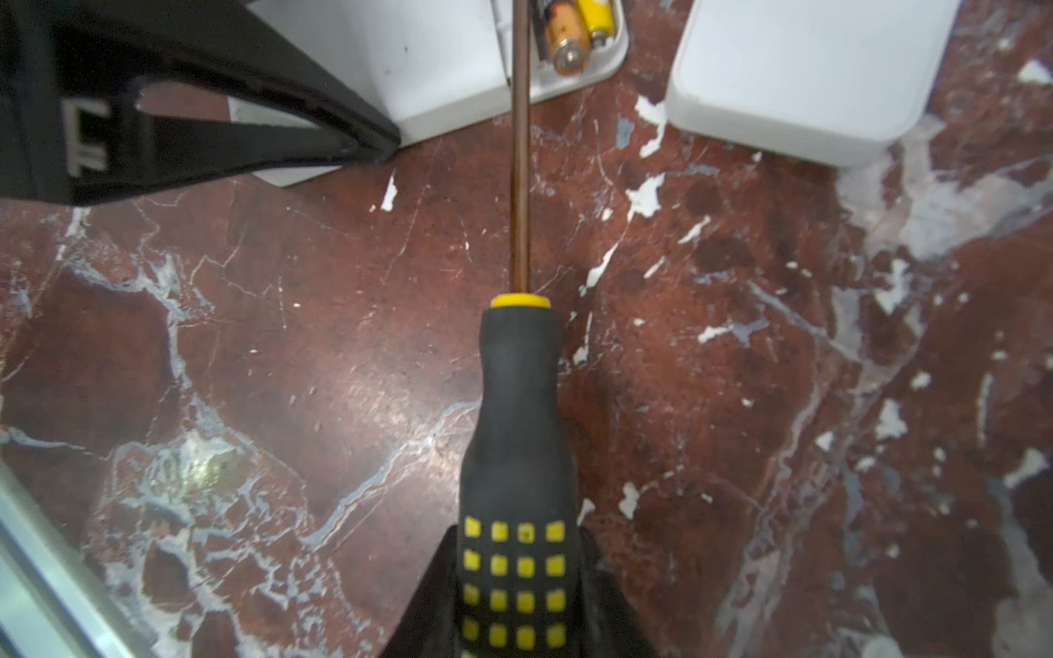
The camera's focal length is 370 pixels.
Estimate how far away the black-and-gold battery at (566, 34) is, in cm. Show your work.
Physical size ≈ 1.0 cm
Edge pixels: (547, 39), (586, 29)
Size in the image = √((586 - 547)² + (39 - 29)²) = 40 px
Depth = focal length × physical size / size in the image = 370 × 1.0 / 40 = 9.2 cm
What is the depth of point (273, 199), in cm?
13.7
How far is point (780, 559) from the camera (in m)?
0.097
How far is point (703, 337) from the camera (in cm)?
10.4
